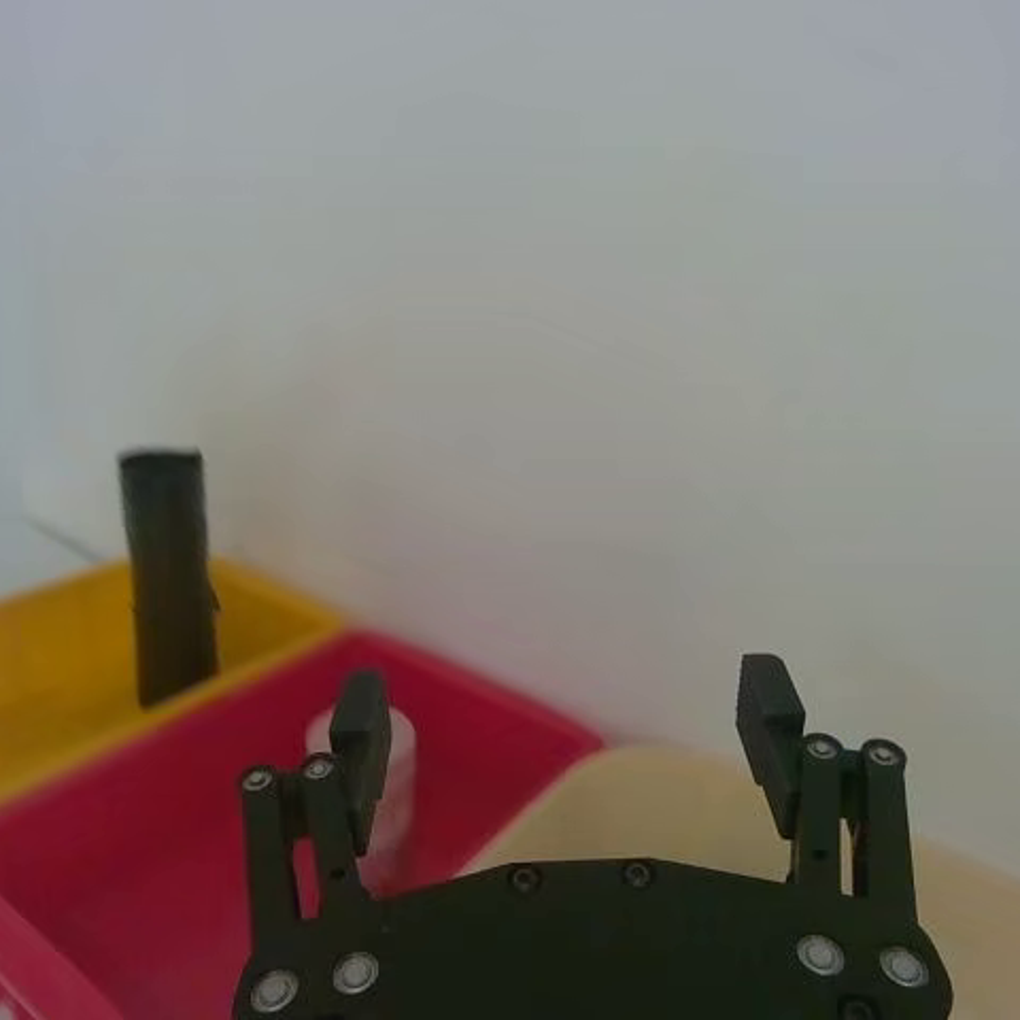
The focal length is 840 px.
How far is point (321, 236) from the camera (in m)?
0.469
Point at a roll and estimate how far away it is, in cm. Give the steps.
Location: (164, 574)
Edge pixels: (132, 579), (206, 573)
Size in pixels = sqrt((206 - 132)^2 + (579 - 573)^2) = 74 px
Actual size ≈ 3.9 cm
Distance from the camera = focal length * actual size / size in pixels = 840 * 3.9 / 74 = 44.3 cm
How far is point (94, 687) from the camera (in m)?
0.533
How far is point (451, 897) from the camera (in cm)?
11.2
